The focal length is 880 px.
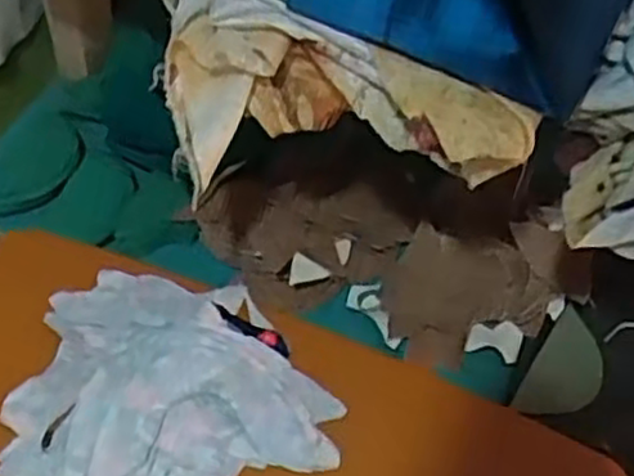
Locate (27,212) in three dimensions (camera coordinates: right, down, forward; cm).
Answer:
(-25.0, -2.2, 76.0)

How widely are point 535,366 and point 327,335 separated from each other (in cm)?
19.0

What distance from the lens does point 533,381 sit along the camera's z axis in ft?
2.247

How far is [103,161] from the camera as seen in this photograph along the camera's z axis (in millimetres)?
787

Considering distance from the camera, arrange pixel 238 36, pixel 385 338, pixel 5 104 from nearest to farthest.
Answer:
pixel 238 36
pixel 385 338
pixel 5 104

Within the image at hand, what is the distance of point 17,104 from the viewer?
90.0 cm

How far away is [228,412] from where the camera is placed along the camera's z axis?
21.54 inches

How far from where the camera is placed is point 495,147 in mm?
492

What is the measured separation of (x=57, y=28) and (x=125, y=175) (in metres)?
0.165

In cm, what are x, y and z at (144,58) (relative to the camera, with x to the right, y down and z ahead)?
(-16.9, -17.6, 85.9)

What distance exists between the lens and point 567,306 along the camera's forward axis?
710mm

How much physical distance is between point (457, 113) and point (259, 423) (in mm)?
225

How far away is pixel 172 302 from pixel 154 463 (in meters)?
0.117

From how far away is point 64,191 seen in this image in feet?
2.495

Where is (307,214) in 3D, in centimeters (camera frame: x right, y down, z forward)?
(-0.8, -2.0, 75.0)

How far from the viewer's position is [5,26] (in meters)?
0.840

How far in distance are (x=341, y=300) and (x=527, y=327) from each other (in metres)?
0.157

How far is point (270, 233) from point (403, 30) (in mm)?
282

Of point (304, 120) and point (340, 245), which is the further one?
point (340, 245)

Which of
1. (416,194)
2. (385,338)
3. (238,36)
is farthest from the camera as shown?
(416,194)

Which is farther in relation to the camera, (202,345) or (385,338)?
(385,338)

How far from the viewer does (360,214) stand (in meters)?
0.765

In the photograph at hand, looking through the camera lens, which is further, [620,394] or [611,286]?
[620,394]
